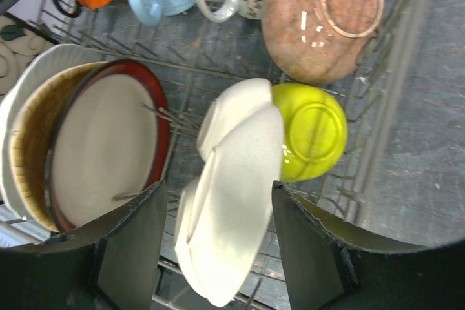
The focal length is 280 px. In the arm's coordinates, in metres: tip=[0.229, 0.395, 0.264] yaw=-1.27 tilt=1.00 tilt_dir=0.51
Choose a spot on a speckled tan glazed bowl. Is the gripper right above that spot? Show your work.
Speckled tan glazed bowl: pixel (319, 31)
Where the gripper would land: (235, 185)
Error right in the image ~ 0.058 m
Error up in the image ~ 0.139 m
Image right, in the arm's axes = (cos(yaw), sin(yaw)) = (cos(-1.27), sin(-1.27)) = (0.296, -0.955)
Image up, in the arm's axes = (-sin(yaw), cos(yaw)) = (0.955, 0.296)
Move = error right * image right + error up * image up = 0.058 * (0.296, -0.955) + 0.139 * (0.955, 0.296) = (0.150, -0.014) m
New position = tip + move = (0.229, 0.395) + (0.150, -0.014) = (0.379, 0.381) m
Length of the move = sqrt(0.150**2 + (-0.014)**2) = 0.151 m
Lined up (within 0.02 m)? 0.151 >= 0.02, so no
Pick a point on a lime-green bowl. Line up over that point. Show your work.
Lime-green bowl: pixel (311, 111)
Where the gripper would land: (235, 185)
Error right in the image ~ 0.049 m
Error up in the image ~ 0.071 m
Image right, in the arm's axes = (cos(yaw), sin(yaw)) = (cos(-1.27), sin(-1.27)) = (0.296, -0.955)
Image up, in the arm's axes = (-sin(yaw), cos(yaw)) = (0.955, 0.296)
Move = error right * image right + error up * image up = 0.049 * (0.296, -0.955) + 0.071 * (0.955, 0.296) = (0.082, -0.026) m
New position = tip + move = (0.229, 0.395) + (0.082, -0.026) = (0.311, 0.369) m
Length of the move = sqrt(0.082**2 + (-0.026)**2) = 0.086 m
Already lined up (within 0.02 m)? 0.086 >= 0.02, so no
